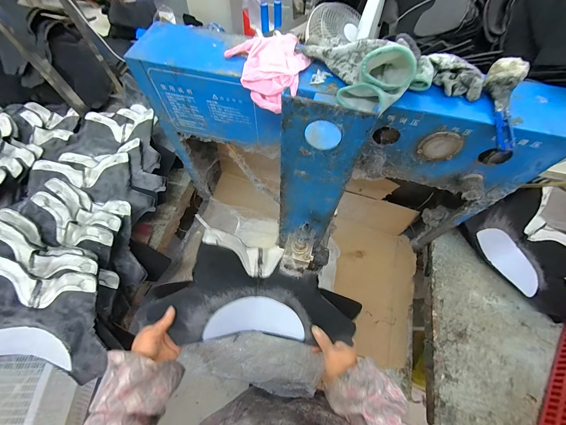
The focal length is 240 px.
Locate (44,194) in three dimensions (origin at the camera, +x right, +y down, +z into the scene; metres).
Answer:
(-0.544, -0.042, 0.551)

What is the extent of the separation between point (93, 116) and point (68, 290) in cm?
49.4

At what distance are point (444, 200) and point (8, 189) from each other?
111.8cm

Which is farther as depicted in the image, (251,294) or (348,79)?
(251,294)

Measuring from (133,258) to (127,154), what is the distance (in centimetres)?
27.8

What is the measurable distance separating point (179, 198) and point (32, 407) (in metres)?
0.587

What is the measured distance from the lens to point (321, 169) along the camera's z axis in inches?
7.69

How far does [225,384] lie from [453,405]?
2.958 ft

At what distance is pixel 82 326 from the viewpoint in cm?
46.0

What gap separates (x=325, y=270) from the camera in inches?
26.29

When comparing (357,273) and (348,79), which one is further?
(357,273)

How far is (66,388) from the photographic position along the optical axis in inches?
23.20

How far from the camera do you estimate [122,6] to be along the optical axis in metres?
0.936

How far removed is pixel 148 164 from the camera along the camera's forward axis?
23.91 inches

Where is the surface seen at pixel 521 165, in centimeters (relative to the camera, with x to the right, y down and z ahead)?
(36.6, -7.3, 37.1)

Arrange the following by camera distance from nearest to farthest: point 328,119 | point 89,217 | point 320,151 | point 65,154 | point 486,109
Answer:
1. point 328,119
2. point 320,151
3. point 486,109
4. point 89,217
5. point 65,154

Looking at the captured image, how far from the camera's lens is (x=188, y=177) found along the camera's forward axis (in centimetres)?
69.2

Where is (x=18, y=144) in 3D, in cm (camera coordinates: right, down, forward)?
(-73.4, -18.9, 67.2)

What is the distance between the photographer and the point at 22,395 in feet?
2.213

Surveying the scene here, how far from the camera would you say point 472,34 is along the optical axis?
413 millimetres

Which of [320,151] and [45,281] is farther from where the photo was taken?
[45,281]

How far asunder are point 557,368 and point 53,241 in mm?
1114

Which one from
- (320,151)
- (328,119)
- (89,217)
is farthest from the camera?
(89,217)
